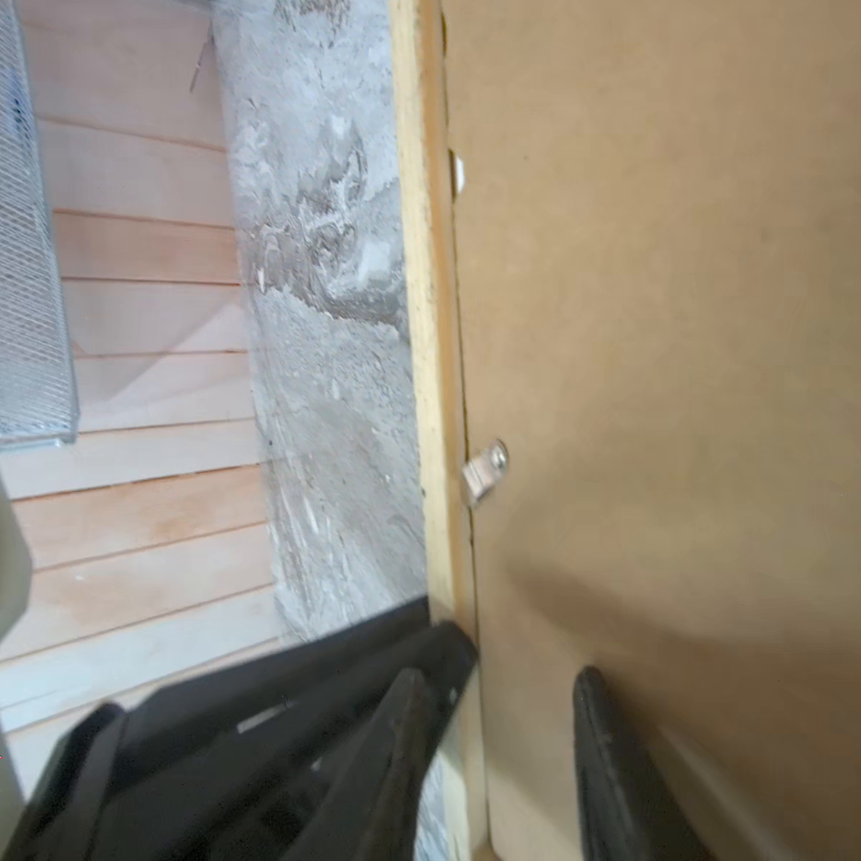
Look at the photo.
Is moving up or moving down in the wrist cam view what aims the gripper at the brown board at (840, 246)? Up.
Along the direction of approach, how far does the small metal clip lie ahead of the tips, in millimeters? 37 mm.
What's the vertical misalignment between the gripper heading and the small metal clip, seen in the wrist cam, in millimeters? Target offset 25 mm up.
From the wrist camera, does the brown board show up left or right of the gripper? Right, I think.
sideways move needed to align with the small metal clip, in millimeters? 2 mm to the left to line up with the small metal clip.
